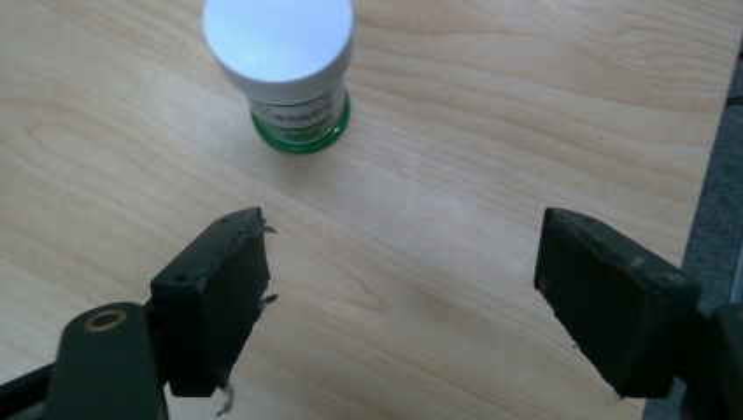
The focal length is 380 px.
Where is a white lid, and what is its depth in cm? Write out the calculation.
Location: (277, 39)
Opposite edges: (214, 52), (349, 52)
Apparent span = 349 - 214 = 135 px
Real span ≈ 3.5 cm
Depth = focal length · real span / apparent span = 380 · 3.5 / 135 = 9.9 cm
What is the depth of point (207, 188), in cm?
14.3
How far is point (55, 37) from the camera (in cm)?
15.3
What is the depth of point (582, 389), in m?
0.135
